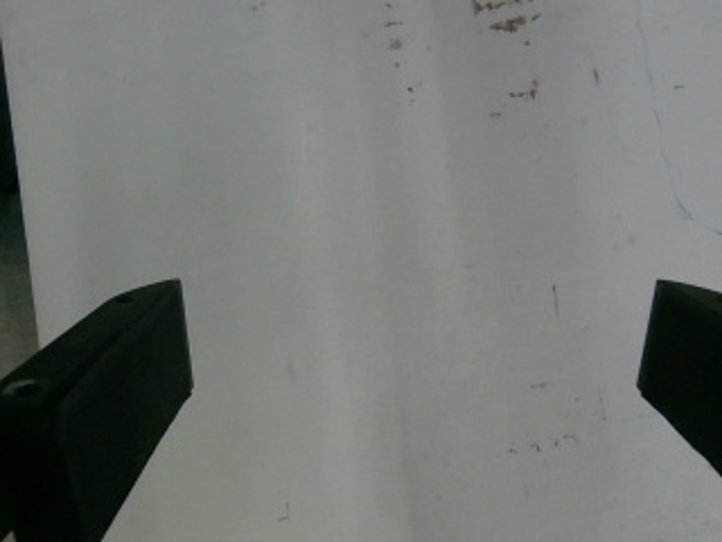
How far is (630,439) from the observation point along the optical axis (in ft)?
0.723

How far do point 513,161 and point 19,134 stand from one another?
23.1 cm

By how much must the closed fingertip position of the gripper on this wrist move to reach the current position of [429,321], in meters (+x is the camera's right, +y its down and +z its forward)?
(0.021, 0.017, 0.112)

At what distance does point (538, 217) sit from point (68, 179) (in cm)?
21.9

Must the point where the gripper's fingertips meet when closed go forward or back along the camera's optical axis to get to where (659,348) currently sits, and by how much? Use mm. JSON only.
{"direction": "back", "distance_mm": 21}

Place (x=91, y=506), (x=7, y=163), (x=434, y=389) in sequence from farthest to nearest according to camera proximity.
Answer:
(x=7, y=163)
(x=434, y=389)
(x=91, y=506)

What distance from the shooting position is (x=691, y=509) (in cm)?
21.9

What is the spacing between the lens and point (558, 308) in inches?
8.80

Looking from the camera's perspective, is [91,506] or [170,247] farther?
[170,247]

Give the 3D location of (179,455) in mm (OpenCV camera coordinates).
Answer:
(-82, 84, 223)

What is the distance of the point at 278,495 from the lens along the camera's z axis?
0.729 feet

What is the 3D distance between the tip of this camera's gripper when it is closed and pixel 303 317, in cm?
12.0

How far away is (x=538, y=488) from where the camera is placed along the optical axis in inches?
8.67

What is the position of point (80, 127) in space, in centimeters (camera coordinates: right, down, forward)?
(-13.1, -6.7, 23.0)

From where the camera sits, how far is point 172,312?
8.9cm

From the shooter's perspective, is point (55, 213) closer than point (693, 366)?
No

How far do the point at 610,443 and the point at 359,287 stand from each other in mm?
134

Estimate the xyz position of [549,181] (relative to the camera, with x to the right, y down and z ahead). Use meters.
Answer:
(0.087, -0.041, 0.226)

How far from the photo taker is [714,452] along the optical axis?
0.080 metres

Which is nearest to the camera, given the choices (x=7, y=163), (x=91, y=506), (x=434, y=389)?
(x=91, y=506)

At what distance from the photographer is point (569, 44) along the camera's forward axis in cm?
22.8

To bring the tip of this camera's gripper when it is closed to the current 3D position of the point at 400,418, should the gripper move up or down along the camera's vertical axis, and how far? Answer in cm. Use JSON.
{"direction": "down", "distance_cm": 6.1}

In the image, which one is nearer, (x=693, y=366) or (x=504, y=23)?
(x=693, y=366)

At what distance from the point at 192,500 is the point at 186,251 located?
0.371ft

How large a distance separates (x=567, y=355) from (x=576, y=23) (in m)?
0.156

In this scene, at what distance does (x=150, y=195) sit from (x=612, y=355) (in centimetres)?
22.6

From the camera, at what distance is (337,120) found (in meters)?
0.228
